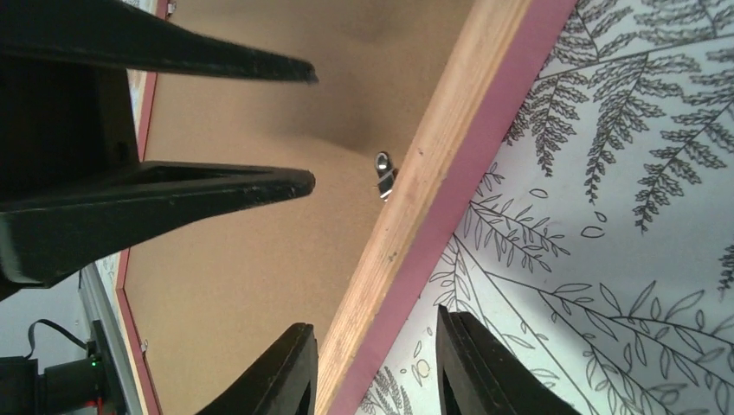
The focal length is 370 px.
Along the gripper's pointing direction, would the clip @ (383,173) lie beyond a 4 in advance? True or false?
False

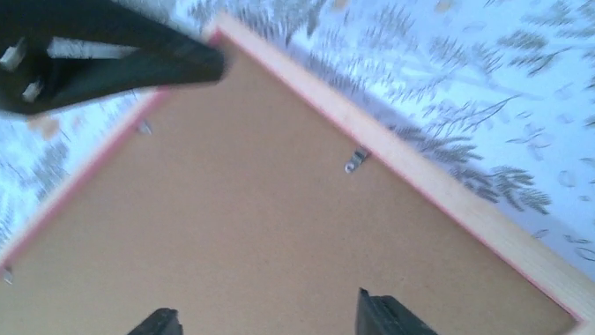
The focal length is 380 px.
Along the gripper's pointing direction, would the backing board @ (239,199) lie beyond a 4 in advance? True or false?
True

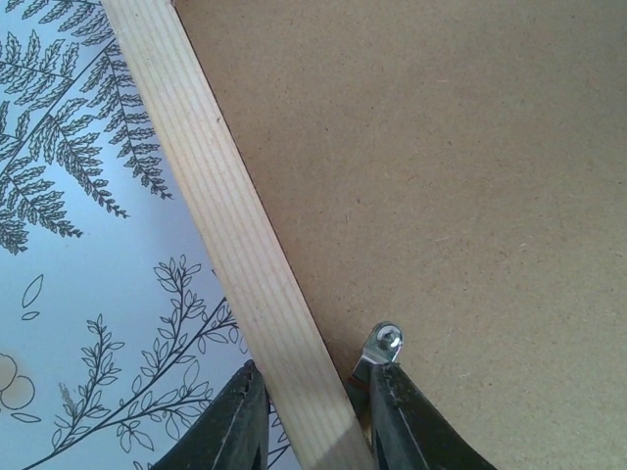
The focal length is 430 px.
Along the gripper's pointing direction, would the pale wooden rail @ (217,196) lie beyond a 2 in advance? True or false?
False

